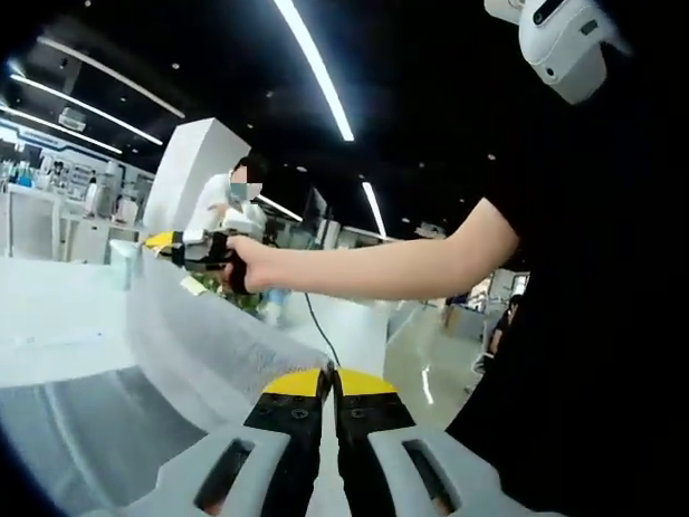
Need to know the nearer one: the spot at pixel (283, 126) or the spot at pixel (415, 379). the spot at pixel (415, 379)
Which of the spot at pixel (418, 405) or the spot at pixel (273, 324) is the shorter distance from the camera? the spot at pixel (273, 324)
what is the distance from camera to the spot at pixel (296, 123) minus the distance to the spot at pixel (335, 457) approx. 8.4 ft
